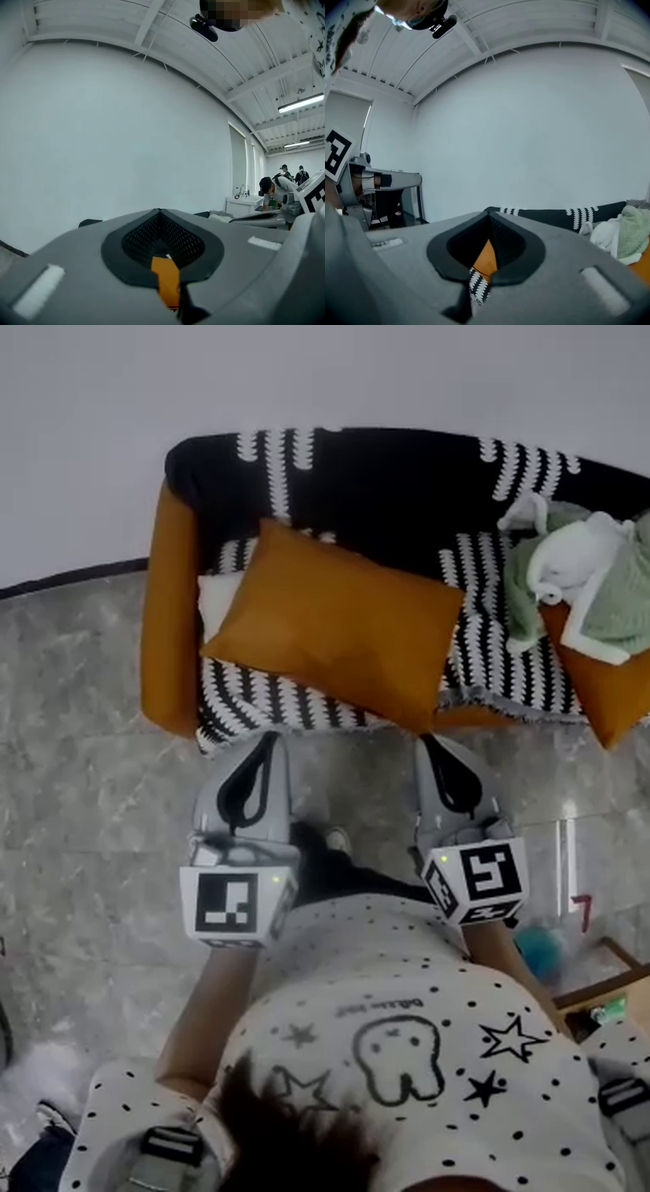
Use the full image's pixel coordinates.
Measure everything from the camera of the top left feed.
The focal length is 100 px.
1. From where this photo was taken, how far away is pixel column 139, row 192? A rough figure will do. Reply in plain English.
Roughly 34 in.
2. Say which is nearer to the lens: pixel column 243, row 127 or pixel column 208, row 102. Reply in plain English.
Going with pixel column 208, row 102.
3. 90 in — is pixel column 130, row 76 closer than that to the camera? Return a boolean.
true
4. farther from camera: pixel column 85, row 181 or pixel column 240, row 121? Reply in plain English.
The more distant is pixel column 240, row 121.
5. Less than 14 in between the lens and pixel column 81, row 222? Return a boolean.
false
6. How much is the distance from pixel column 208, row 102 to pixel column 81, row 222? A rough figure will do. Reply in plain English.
Roughly 94 in in a straight line.
